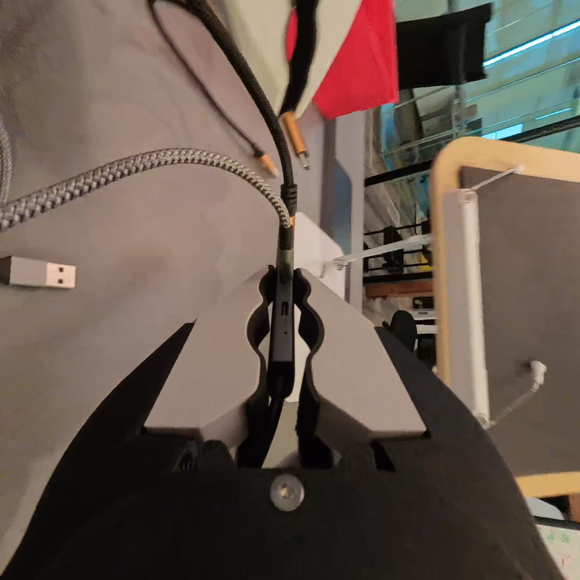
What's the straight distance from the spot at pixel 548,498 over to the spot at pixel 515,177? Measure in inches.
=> 64.5 in
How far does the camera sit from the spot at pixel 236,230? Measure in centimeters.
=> 26.1 cm
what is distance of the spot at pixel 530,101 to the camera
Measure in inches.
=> 201.4 in
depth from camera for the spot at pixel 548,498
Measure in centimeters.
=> 121.2 cm
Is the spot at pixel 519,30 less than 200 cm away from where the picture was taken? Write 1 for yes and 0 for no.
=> 0
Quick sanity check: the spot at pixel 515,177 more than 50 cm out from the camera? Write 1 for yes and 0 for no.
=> 0
